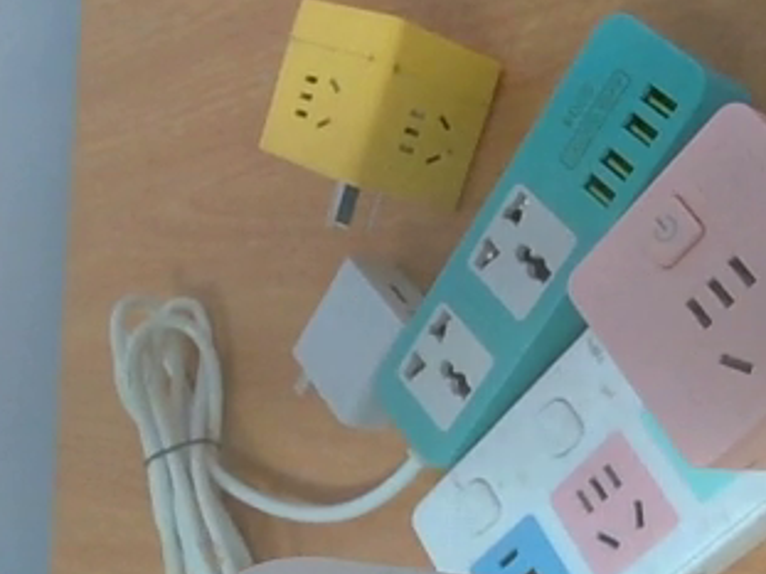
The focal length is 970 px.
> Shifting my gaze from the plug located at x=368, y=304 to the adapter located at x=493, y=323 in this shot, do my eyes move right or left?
right
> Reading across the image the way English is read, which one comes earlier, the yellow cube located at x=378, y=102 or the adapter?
the yellow cube
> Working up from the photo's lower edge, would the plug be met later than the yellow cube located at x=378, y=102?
no
